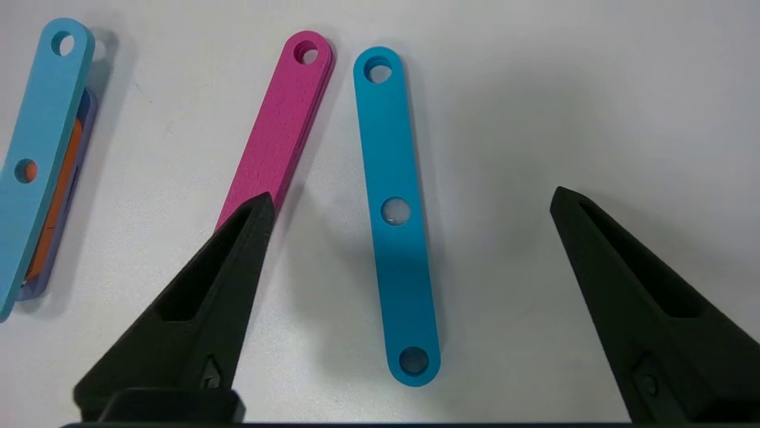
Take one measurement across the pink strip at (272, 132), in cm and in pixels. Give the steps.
Real size ≈ 1.9 cm
Edge pixels: (254, 126), (303, 144)
Size in the image = √((303 - 254)² + (144 - 126)²) = 52 px
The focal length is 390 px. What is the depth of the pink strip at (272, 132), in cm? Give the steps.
Distance = focal length · real size / size in the image = 390 · 1.9 / 52 = 14.2 cm
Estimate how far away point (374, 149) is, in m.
0.135
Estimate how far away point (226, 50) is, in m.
0.151
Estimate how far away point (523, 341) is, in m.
0.131
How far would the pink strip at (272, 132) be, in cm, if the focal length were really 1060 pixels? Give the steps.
Distance = focal length · real size / size in the image = 1060 · 1.9 / 52 = 38.7 cm
